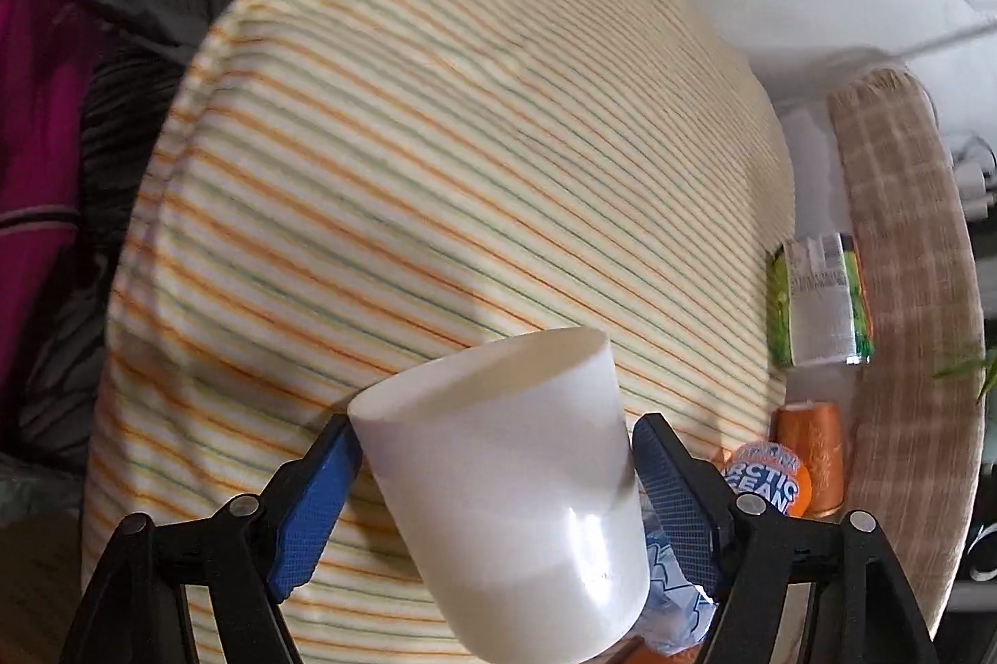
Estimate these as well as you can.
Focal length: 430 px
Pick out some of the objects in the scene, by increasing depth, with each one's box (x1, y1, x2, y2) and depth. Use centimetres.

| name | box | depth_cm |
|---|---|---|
| blue white plastic wrapper | [632, 492, 717, 656] | 13.0 |
| orange cylindrical container | [722, 442, 813, 517] | 18.2 |
| green snack package | [767, 233, 873, 369] | 23.6 |
| orange cylindrical container | [773, 402, 846, 518] | 23.6 |

